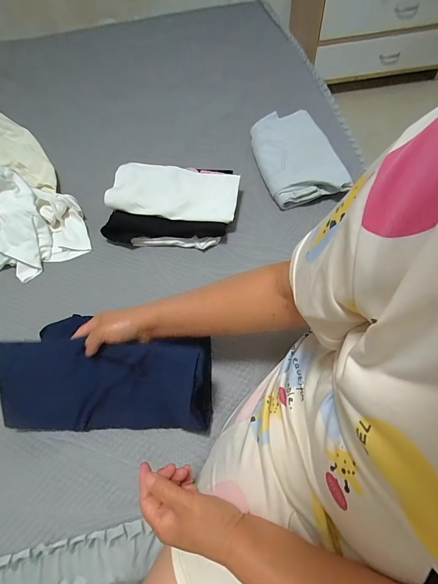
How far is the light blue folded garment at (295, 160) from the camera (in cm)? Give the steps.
Edge pixels: (273, 111), (317, 199)
Actual size ≈ 23.4 cm
Apparent size = √((317 − 273)² + (199 − 111)²) = 98 px
Focal length ≈ 310 px
Depth = focal length × actual size ÷ apparent size = 310 × 23.4 ÷ 98 = 74.0 cm
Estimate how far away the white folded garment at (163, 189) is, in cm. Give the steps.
Edge pixels: (106, 190), (235, 208)
Actual size ≈ 28.5 cm
Apparent size = √((235 − 106)² + (208 − 190)²) = 130 px
Depth = focal length × actual size ÷ apparent size = 310 × 28.5 ÷ 130 = 68.0 cm
